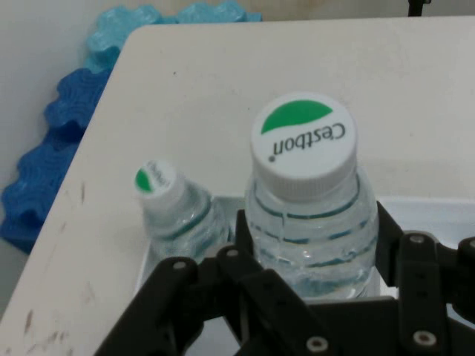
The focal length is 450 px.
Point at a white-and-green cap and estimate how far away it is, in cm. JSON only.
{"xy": [159, 183], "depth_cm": 28.8}
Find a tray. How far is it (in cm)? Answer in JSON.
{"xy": [446, 218], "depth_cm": 38.0}
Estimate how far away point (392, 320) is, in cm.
10.9
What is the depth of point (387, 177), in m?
0.474
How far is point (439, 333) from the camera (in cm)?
9.5
